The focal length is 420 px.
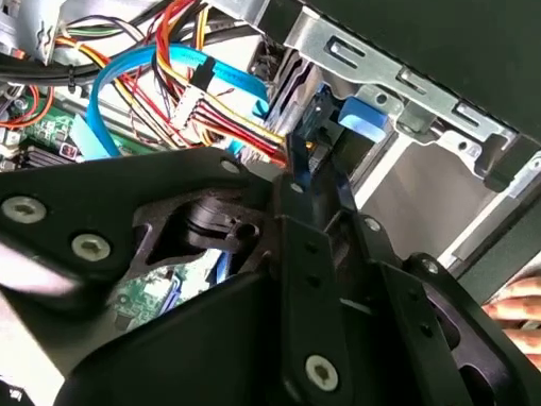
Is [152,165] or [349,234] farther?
[349,234]

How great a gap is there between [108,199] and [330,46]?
0.256 feet

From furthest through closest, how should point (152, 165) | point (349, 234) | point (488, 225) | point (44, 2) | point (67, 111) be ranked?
point (67, 111), point (44, 2), point (488, 225), point (349, 234), point (152, 165)

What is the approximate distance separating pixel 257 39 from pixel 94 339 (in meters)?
0.250

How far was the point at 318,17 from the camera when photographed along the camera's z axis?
0.117 metres

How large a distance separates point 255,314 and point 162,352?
0.066ft

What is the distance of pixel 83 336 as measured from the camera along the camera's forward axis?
0.225 feet

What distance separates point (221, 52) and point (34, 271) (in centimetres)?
24.7

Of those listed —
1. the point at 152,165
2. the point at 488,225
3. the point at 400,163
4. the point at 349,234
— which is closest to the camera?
the point at 152,165

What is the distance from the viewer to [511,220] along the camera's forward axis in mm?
151

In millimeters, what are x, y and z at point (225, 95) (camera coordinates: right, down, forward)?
(-31, -75, 293)

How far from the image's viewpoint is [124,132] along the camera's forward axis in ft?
1.015

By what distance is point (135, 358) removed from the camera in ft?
0.205

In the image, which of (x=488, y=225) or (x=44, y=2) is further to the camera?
(x=44, y=2)

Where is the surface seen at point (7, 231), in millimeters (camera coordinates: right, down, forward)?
(-40, 4, 65)

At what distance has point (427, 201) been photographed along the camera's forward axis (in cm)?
22.8

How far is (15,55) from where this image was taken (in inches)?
9.70

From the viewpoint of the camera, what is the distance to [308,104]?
0.512 feet

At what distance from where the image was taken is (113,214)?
0.257ft

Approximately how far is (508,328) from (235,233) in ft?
1.233

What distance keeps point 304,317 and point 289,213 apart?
0.124 feet

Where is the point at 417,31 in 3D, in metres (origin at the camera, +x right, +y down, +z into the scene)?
(0.041, -0.048, 0.116)

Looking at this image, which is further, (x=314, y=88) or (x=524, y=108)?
(x=314, y=88)
